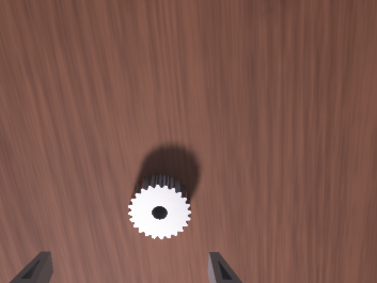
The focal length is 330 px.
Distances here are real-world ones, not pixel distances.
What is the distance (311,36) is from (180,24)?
6.7 centimetres

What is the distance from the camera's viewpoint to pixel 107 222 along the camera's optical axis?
0.209m

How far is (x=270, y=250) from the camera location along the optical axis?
22.0 centimetres

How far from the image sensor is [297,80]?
18.0 cm

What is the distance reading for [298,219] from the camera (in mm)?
212

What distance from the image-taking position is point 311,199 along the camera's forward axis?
0.678ft

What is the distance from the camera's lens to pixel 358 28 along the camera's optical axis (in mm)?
172

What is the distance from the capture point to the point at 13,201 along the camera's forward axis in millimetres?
202

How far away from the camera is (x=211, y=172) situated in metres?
0.198

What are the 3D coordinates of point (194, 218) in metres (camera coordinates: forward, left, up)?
(0.210, -0.003, -0.048)

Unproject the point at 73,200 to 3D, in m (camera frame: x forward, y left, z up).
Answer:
(0.202, 0.073, -0.037)

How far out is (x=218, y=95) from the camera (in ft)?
0.596

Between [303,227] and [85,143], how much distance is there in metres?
0.144

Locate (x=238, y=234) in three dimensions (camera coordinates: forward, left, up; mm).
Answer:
(215, -31, -59)
